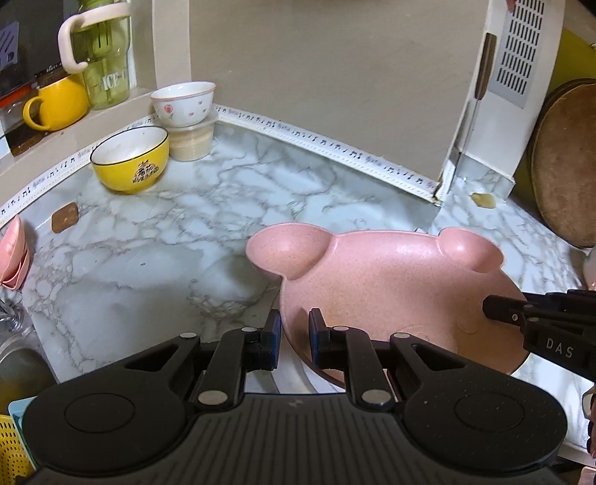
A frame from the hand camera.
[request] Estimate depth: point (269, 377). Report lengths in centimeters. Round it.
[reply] Approx. 23 cm
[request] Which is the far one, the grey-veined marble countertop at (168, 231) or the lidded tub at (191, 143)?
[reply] The lidded tub
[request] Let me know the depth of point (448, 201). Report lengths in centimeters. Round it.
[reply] Approx. 45 cm
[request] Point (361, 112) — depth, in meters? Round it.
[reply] Approx. 0.34 m
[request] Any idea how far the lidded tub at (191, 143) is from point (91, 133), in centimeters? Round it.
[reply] Approx. 19 cm
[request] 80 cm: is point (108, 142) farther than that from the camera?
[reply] Nope
